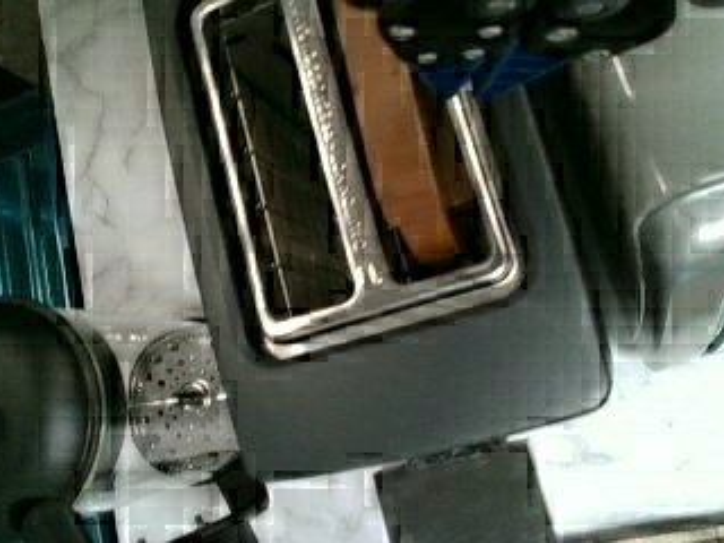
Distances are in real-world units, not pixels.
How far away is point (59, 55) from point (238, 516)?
38.6 cm

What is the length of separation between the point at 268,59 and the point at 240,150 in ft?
0.219

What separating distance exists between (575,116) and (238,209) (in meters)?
0.124

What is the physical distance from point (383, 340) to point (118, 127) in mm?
352

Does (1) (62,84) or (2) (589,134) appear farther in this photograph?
(1) (62,84)

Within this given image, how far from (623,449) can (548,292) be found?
0.195 m

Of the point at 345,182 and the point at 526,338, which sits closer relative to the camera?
the point at 526,338

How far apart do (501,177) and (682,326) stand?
0.261ft

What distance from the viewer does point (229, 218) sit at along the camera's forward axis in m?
0.269

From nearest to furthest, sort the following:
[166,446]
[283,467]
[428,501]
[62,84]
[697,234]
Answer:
[697,234], [283,467], [428,501], [166,446], [62,84]

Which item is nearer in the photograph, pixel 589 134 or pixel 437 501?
pixel 589 134

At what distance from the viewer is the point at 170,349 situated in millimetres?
343

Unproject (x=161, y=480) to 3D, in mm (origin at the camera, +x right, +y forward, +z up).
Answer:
(-96, 334, -101)

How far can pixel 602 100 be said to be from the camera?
0.679ft

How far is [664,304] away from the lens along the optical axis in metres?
0.223

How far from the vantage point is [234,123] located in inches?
11.06

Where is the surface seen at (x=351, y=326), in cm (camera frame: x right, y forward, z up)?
(-0.4, 24.6, -2.0)

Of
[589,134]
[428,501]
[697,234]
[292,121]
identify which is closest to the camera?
[697,234]

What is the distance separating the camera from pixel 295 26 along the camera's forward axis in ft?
0.871

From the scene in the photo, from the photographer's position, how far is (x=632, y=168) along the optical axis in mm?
199

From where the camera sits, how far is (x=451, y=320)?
234 millimetres

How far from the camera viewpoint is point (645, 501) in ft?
1.222

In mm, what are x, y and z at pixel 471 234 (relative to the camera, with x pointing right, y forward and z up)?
(38, 242, 13)
